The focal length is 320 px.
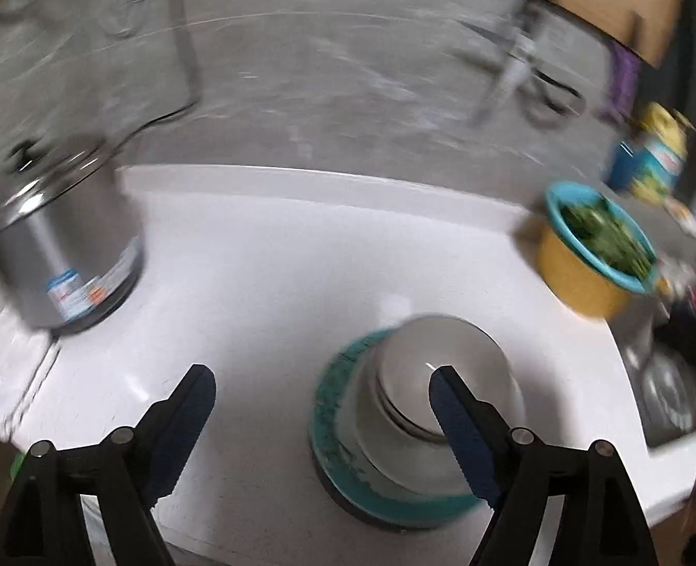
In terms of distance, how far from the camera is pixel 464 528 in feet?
0.74

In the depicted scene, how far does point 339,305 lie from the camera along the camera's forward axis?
41.6cm

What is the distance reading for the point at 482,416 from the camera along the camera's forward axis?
8.8 centimetres

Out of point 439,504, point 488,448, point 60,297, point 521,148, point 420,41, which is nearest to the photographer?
point 488,448

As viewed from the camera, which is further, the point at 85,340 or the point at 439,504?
the point at 85,340

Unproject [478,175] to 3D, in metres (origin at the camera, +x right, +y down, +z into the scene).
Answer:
(0.242, -0.196, 0.534)

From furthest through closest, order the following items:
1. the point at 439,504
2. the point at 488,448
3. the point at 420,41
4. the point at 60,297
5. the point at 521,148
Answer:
the point at 521,148
the point at 420,41
the point at 60,297
the point at 439,504
the point at 488,448

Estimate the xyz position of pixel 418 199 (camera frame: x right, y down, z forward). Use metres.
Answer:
(0.132, -0.154, 0.572)

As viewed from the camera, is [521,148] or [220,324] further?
[521,148]

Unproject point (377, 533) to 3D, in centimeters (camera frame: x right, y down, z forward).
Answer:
(3.1, 22.3, 22.4)

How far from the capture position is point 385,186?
564 millimetres

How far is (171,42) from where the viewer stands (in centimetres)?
40.1

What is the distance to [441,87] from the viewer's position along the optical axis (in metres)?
0.44

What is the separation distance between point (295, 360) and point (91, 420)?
0.834 feet

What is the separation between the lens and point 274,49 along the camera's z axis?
0.42m

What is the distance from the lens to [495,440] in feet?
0.25

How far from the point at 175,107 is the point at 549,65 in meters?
0.69

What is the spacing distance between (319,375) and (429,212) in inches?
15.23

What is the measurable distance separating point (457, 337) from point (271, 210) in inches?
16.69

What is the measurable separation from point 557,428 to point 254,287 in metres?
0.44

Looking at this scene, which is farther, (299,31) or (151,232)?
(151,232)

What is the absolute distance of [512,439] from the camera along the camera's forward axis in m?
0.07

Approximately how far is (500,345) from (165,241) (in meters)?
0.54
